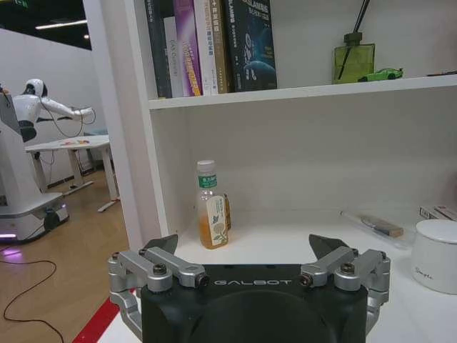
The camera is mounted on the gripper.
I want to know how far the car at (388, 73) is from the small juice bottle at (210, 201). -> I get 42.3 centimetres.
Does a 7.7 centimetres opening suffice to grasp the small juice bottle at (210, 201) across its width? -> Yep
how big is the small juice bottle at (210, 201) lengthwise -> Estimated 20.2 centimetres.
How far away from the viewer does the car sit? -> It's roughly 50.6 centimetres from the lens.
